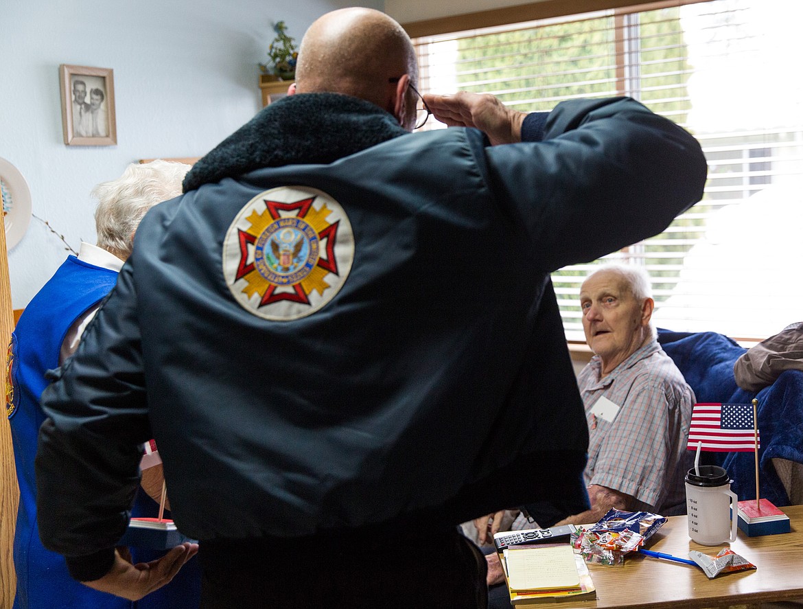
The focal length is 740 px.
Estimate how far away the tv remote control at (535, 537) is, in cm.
184.1
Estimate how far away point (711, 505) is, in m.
1.720
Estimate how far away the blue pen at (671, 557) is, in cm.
167.9
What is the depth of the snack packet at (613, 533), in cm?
175.4
